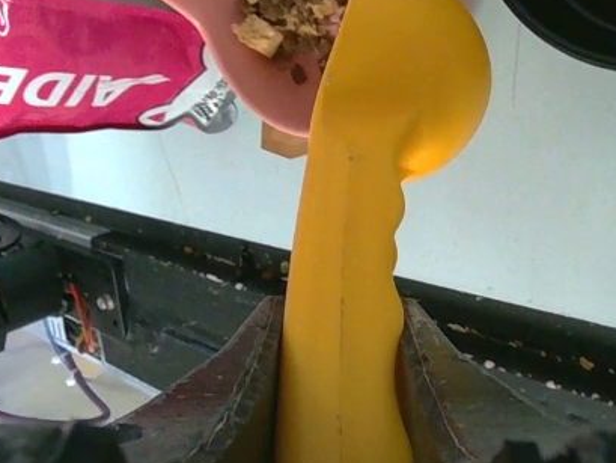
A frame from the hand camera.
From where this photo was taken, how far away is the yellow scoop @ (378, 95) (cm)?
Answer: About 15.5 cm.
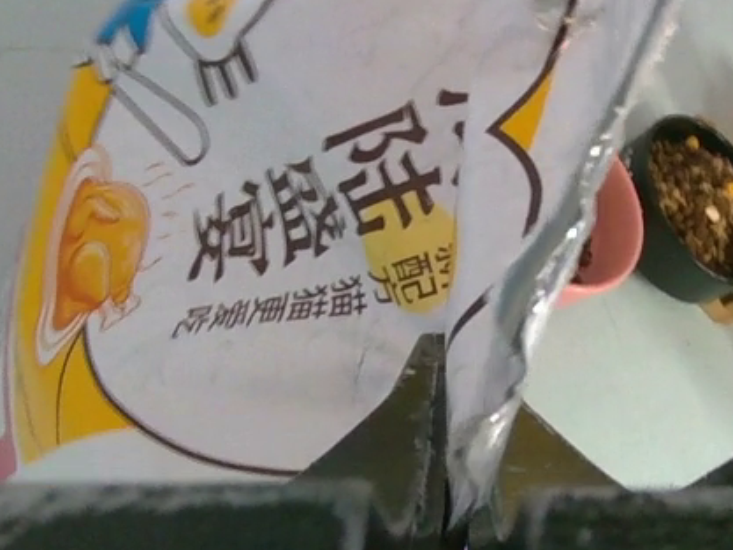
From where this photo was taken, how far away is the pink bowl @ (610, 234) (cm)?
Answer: About 43.8 cm.
